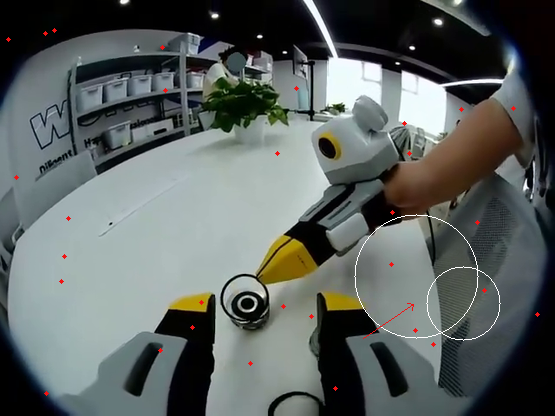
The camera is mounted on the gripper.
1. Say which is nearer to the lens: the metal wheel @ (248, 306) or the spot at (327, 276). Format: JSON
{"estimate": "metal wheel @ (248, 306)"}
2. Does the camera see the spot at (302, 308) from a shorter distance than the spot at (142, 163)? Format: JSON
{"estimate": true}
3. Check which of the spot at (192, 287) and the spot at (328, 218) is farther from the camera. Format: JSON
{"estimate": "spot at (192, 287)"}
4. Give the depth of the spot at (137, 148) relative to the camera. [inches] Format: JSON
{"estimate_in": 73.7}
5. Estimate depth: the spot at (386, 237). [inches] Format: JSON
{"estimate_in": 10.2}
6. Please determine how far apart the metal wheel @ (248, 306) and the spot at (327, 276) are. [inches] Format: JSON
{"estimate_in": 4.0}
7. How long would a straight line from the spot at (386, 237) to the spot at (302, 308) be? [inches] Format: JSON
{"estimate_in": 7.4}
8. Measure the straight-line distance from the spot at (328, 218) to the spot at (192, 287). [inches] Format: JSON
{"estimate_in": 6.7}
